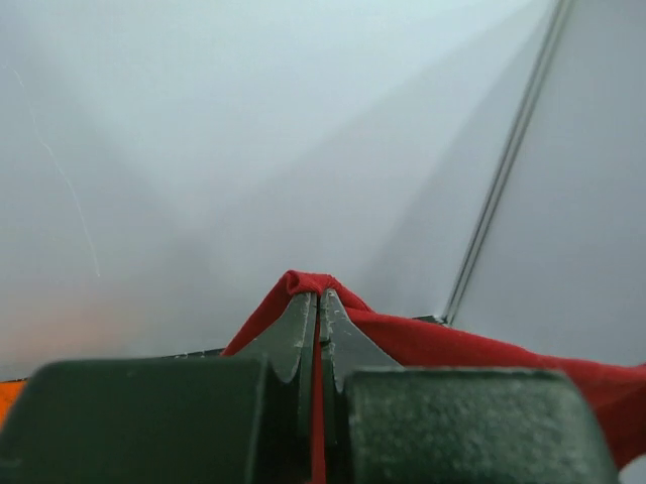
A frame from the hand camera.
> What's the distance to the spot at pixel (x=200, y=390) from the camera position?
3.3 centimeters
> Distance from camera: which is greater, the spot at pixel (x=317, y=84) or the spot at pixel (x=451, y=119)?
the spot at pixel (x=451, y=119)
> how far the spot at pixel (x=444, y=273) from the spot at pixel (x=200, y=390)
120.5 centimeters
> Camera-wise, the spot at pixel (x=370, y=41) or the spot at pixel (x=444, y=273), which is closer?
the spot at pixel (x=370, y=41)
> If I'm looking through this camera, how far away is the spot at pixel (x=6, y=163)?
60.2 centimeters
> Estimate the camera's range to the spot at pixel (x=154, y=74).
62.8 centimeters
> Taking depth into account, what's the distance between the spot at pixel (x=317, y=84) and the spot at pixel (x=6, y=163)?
53.1 centimeters
